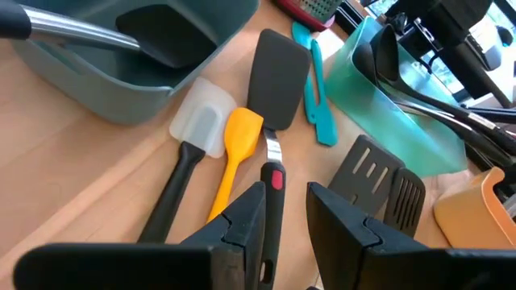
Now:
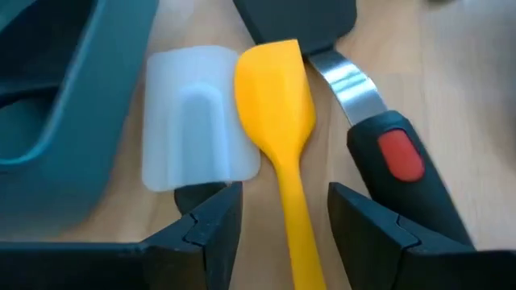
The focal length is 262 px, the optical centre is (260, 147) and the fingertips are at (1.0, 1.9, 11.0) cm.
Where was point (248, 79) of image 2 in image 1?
[236, 119]
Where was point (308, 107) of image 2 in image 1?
[253, 147]
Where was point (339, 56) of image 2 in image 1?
[275, 136]
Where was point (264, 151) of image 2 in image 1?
[227, 151]
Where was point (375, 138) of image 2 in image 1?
[272, 170]
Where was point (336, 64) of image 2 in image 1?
[273, 138]
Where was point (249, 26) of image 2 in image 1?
[248, 98]
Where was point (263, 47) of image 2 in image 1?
[248, 111]
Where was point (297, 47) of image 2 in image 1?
[262, 122]
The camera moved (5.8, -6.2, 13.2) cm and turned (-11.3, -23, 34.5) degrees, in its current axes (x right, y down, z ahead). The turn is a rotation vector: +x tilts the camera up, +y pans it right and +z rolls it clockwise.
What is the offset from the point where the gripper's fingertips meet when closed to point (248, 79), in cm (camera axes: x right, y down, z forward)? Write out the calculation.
In image 1: (236, 119)
Lens distortion: small
Without the rotation = (236, 119) rotated by (11.3, 23, -34.5) degrees = (310, 53)
Shift in x = 310 - 248 = 62 px
Pixels from centre = 310 - 260 = 50 px
Depth = (focal length * move right - pixels from centre * move ahead) / shift = (262 * 5.8 - 50 * 13.2) / 62 = (1519.6 - 660) / 62 = 859.6 / 62 = 13.9 cm
Right of the camera = (x - centre x) * depth / focal length = (248 - 260) * 13.9 / 262 = -0.6 cm
Down from the camera = (y - centre y) * depth / focal length = (79 - 147) * 13.9 / 262 = -3.6 cm
Offset = (right, down, depth) - fingertips = (-0.6, -3.6, 13.9) - (1.0, 1.9, 11.0) = (-1.6, -5.5, 2.9) cm
Between the fingers? no
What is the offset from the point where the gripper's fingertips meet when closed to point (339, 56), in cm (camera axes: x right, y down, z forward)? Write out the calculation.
In image 1: (275, 136)
Lens distortion: small
Without the rotation = (275, 136) rotated by (11.3, 23, -34.5) degrees = (357, 40)
Shift in x = 357 - 339 = 18 px
Pixels from centre = 357 - 260 = 97 px
Depth = (focal length * move right - pixels from centre * move ahead) / shift = (262 * 5.8 - 97 * 13.2) / 18 = (1519.6 - 1280.4) / 18 = 239.2 / 18 = 13.3 cm
Right of the camera = (x - centre x) * depth / focal length = (339 - 260) * 13.3 / 262 = 4.0 cm
Down from the camera = (y - centre y) * depth / focal length = (56 - 147) * 13.3 / 262 = -4.6 cm
Offset = (right, down, depth) - fingertips = (4.0, -4.6, 13.3) - (1.0, 1.9, 11.0) = (3.0, -6.5, 2.3) cm
Between the fingers? no
